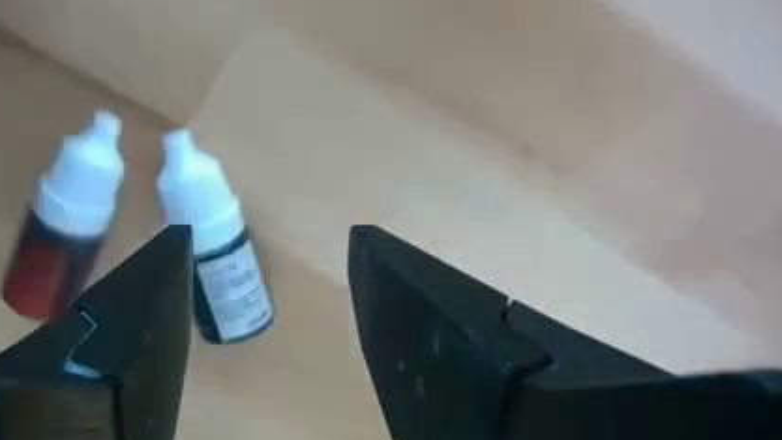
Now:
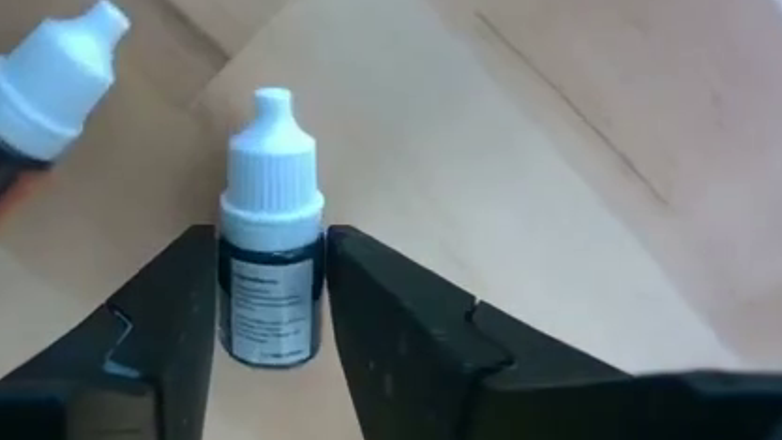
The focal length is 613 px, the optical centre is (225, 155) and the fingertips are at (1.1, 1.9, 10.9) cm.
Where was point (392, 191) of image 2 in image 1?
[326, 190]
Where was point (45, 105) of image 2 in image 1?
[84, 199]
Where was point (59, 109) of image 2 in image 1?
[94, 198]
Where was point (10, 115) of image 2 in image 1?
[64, 213]
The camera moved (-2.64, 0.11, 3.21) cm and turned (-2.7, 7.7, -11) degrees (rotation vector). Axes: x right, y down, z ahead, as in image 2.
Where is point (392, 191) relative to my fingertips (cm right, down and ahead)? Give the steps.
In image 1: (326, 190)
Lens distortion: small
Without the rotation = (326, 190) rotated by (2.7, -7.7, 11) degrees = (237, 171)
Parallax in x = 237 - 392 = -155 px
Pixels from centre = 237 - 225 = 12 px
Depth = (focal length × move right - pixels from centre × move ahead) / parallax = (613 × (-2.64) - 12 × 3.21) / (-155) = (-1618.32 - 38.52) / (-155) = -1656.84 / (-155) = 10.7 cm
Right of the camera = (x - centre x) × depth / focal length = (392 - 225) × 10.7 / 613 = 2.9 cm
Down from the camera = (y - centre y) × depth / focal length = (191 - 155) × 10.7 / 613 = 0.6 cm
From the fingertips = (right, down, depth) - fingertips = (2.9, 0.6, 10.7) - (1.1, 1.9, 10.9) = (1.8, -1.3, -0.2) cm
Would closing now pinch that exact spot? maybe
